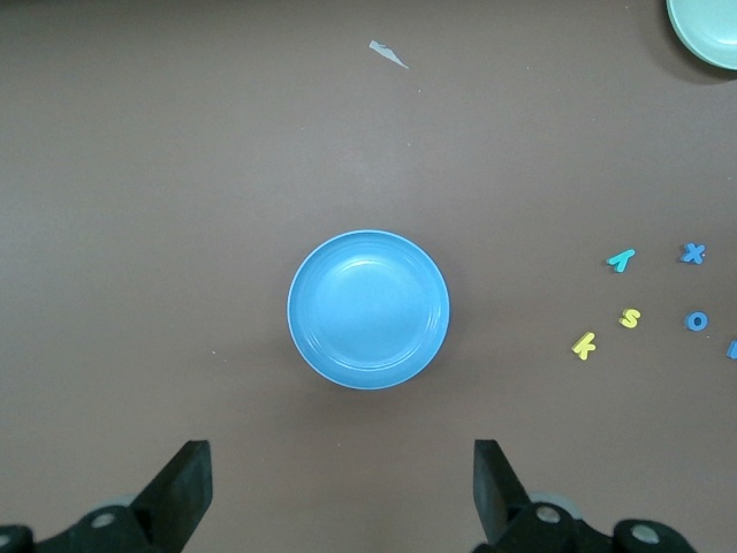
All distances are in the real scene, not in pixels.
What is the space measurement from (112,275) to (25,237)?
11.5 cm

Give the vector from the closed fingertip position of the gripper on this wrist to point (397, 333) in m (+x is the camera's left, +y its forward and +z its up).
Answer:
(-0.043, 0.399, -0.003)

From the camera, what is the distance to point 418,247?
21.03 inches

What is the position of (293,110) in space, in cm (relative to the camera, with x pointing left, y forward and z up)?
(9.6, 54.1, 20.9)

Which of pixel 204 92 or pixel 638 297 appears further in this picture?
pixel 638 297

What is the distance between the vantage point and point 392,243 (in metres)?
0.544

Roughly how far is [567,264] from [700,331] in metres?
0.201

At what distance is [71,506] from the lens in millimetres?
588

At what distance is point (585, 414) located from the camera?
587 mm

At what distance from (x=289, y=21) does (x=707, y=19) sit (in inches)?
19.78

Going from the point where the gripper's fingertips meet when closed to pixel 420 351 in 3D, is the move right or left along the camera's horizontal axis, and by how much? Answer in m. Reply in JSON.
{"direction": "right", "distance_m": 0.071}

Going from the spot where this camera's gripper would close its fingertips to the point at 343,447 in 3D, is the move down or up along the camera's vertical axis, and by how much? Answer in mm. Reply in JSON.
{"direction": "down", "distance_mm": 156}

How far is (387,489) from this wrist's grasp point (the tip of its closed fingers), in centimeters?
48.0

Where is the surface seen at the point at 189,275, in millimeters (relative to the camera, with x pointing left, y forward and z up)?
(230, 560, 7)

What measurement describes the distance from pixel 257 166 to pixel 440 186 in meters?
0.227

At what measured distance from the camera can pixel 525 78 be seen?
21.34 inches

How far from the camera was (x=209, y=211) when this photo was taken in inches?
21.74

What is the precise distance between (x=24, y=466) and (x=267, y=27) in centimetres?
64.2

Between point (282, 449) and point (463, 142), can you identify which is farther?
point (282, 449)

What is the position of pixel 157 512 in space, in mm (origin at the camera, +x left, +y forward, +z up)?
(55, 114, -59)

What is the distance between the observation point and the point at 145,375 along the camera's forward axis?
1.878 feet

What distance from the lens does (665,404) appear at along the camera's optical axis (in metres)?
0.588

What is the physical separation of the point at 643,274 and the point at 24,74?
80.3 centimetres

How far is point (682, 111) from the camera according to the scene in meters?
0.549
